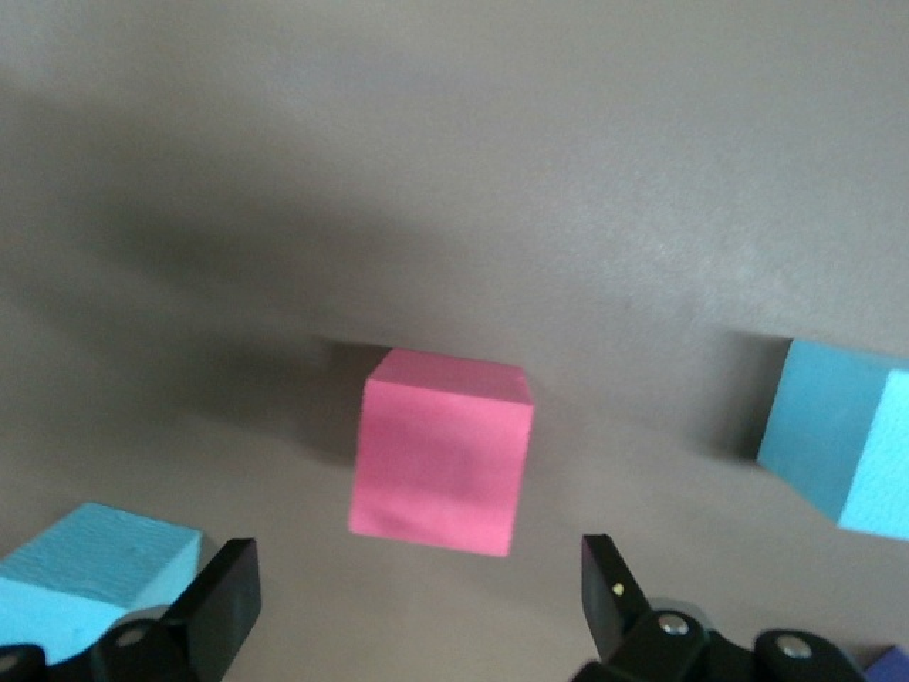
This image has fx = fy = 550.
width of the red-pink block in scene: 2.4 in
